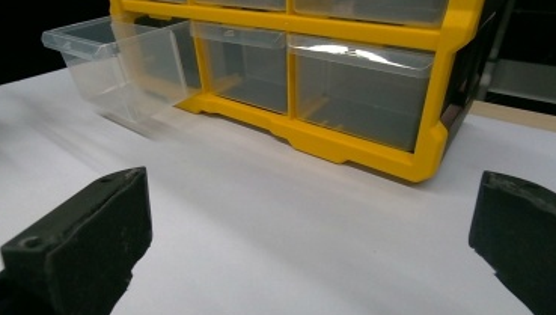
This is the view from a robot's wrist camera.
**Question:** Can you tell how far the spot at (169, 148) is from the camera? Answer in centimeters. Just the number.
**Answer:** 33.1

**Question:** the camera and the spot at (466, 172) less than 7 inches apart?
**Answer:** Nope

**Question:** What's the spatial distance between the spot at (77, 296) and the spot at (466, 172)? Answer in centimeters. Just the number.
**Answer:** 29.5

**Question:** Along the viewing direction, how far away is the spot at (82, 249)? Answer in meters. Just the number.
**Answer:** 0.063

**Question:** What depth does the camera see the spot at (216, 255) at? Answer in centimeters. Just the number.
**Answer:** 21.6

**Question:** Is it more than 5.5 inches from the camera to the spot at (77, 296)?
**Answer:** Nope

